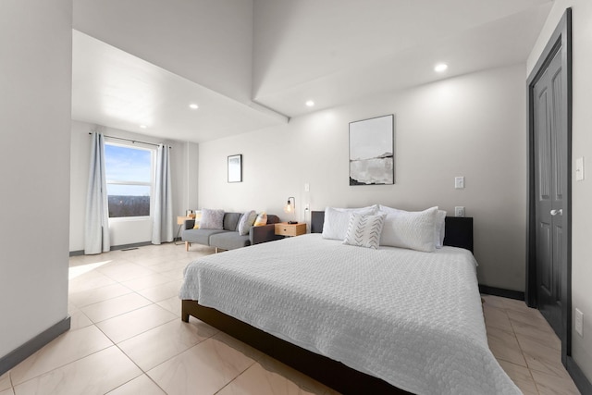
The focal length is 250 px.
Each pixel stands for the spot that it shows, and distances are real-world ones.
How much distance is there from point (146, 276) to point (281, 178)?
8.03ft

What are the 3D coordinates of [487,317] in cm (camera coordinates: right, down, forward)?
(164, 103, 214)

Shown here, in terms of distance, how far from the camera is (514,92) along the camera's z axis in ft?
8.33

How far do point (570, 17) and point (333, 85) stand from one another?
197 cm

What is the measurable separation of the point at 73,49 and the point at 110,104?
1451 millimetres

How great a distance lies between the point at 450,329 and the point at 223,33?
363cm

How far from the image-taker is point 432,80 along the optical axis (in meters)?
2.92

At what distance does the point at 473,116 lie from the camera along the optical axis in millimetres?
2729

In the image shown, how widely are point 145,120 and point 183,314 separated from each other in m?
3.58

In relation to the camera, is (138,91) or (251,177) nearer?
(138,91)

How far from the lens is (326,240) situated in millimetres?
2906

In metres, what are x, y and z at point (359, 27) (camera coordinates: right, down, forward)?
(0.65, -1.74, 2.56)

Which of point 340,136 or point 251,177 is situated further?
point 251,177

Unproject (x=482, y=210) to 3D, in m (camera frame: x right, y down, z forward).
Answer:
(2.00, 0.14, 2.67)

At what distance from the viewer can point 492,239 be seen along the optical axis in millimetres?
2635

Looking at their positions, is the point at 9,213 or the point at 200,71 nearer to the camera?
the point at 9,213

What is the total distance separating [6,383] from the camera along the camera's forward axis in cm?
139

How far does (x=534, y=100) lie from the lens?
234 centimetres

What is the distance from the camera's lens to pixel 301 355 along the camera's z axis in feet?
4.59

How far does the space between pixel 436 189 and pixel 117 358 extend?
129 inches

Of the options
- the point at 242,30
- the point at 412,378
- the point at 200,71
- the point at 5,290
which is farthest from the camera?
the point at 242,30

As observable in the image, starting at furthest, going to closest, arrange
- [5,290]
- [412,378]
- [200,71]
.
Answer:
[200,71] → [5,290] → [412,378]

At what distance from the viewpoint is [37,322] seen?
1.69 meters
